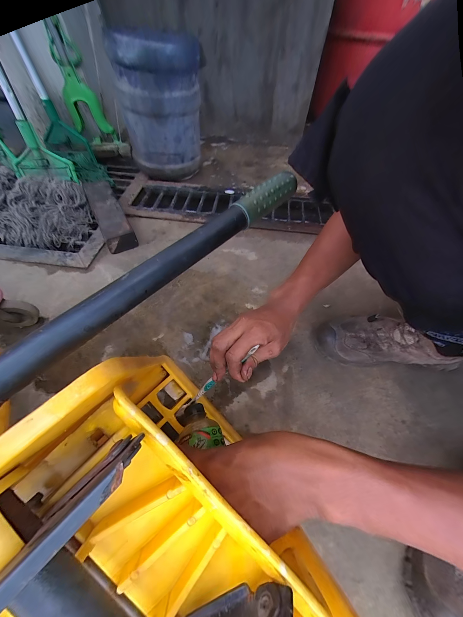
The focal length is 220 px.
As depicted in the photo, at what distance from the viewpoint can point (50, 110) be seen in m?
0.780

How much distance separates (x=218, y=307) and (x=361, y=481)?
1.311 ft

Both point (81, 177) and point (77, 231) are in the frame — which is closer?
point (77, 231)

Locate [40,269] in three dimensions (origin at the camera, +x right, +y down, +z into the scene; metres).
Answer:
(-0.523, -0.106, 0.592)

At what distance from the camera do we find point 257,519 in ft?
0.612

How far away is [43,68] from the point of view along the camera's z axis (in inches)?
29.05

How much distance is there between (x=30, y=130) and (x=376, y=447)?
115.7cm

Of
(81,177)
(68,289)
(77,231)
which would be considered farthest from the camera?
(81,177)

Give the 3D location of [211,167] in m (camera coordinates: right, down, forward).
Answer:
(-0.089, -0.610, 0.937)

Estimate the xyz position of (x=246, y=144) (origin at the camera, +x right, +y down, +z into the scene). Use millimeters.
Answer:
(76, -824, 1088)

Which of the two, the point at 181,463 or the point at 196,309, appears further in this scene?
the point at 196,309

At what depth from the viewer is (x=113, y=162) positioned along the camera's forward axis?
918mm

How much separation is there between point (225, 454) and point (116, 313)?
17.3 centimetres

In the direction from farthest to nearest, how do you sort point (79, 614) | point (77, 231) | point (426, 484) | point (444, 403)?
point (77, 231) > point (444, 403) > point (426, 484) > point (79, 614)

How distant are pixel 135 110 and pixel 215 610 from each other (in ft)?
3.412

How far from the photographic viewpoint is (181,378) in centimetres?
34.9

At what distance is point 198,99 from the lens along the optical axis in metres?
0.748

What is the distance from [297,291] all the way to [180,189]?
69.4 cm

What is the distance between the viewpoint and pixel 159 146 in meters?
0.743

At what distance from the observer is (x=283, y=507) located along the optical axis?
0.606ft

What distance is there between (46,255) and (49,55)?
642mm

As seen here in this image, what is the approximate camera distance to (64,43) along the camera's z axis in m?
0.624
